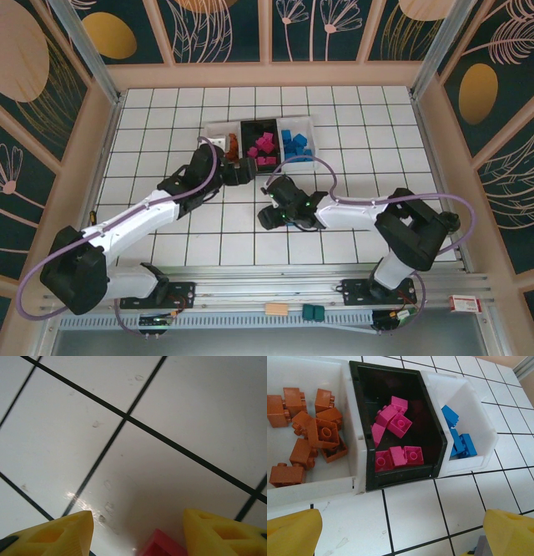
range to the pink lego at pixel <160, 545> from gripper tips (mm): 25
